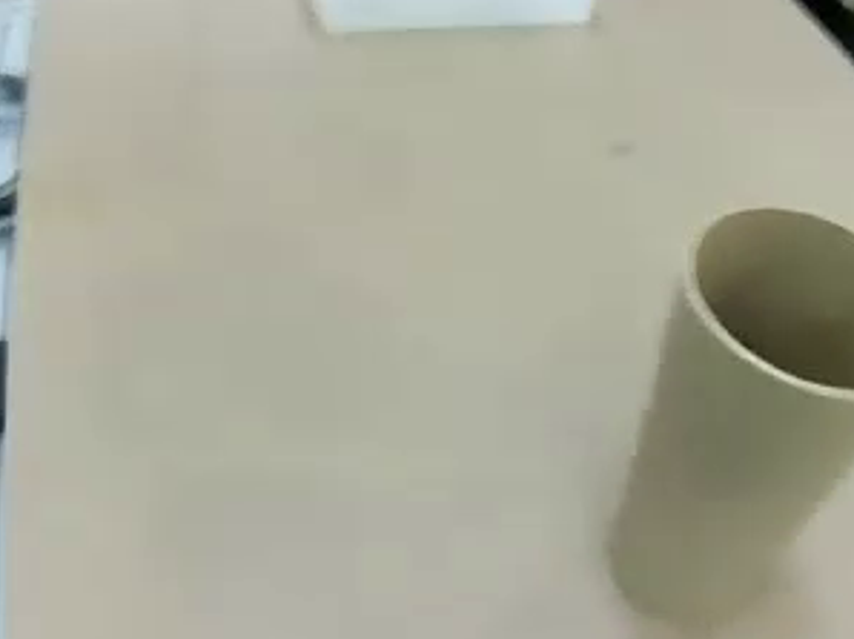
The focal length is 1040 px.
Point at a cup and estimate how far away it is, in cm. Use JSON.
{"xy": [769, 416], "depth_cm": 30.1}
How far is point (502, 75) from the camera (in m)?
0.654
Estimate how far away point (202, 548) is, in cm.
41.1
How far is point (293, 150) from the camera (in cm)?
58.1
